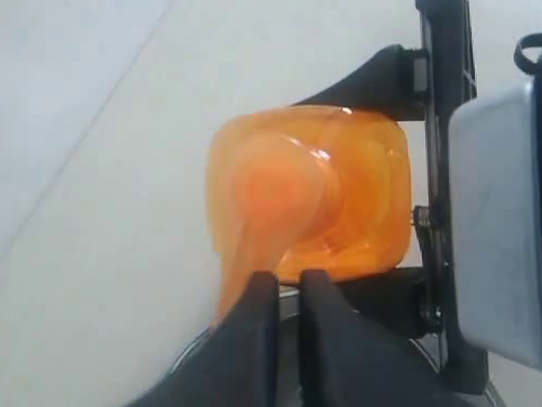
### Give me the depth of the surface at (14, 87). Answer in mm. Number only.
424

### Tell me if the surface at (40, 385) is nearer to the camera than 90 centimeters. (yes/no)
yes

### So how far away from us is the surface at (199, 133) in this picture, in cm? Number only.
50.9

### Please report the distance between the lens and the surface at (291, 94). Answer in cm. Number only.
50.4

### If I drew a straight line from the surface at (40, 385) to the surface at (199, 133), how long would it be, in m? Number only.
0.253

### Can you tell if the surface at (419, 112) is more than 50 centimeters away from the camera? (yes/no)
no

